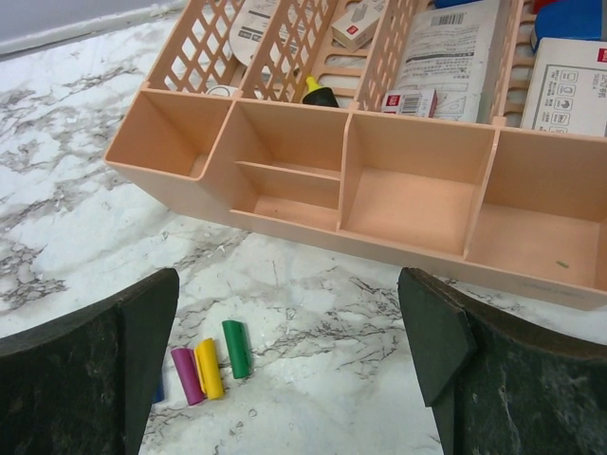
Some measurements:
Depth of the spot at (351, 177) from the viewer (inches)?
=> approx. 9.7 in
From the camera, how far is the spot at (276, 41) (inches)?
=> approx. 11.0 in
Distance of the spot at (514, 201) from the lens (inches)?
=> approx. 9.9 in
